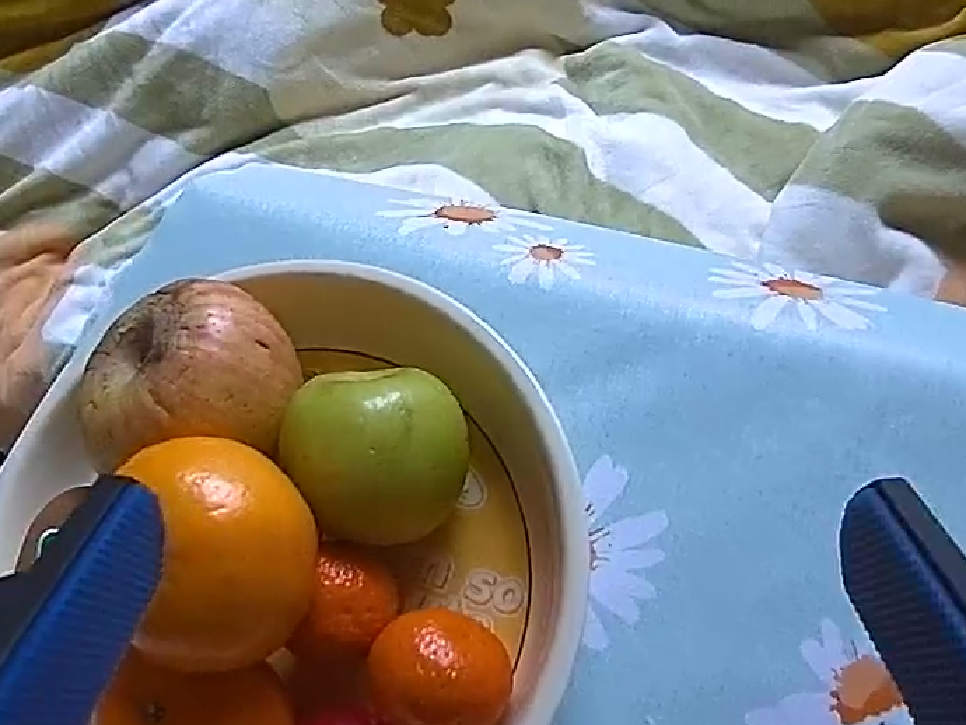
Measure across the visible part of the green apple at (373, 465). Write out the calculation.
Actual size ≈ 4.6 cm
Endpoints: (373, 371), (373, 543)
Apparent size = 543 - 371 = 172 px
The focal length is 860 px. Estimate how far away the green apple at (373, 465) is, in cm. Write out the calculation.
Depth = focal length · actual size / apparent size = 860 · 4.6 / 172 = 23.0 cm
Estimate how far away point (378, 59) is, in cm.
65.2
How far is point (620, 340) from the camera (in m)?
0.276
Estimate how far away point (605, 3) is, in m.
0.622
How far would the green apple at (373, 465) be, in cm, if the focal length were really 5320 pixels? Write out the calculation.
Depth = focal length · actual size / apparent size = 5320 · 4.6 / 172 = 142.3 cm
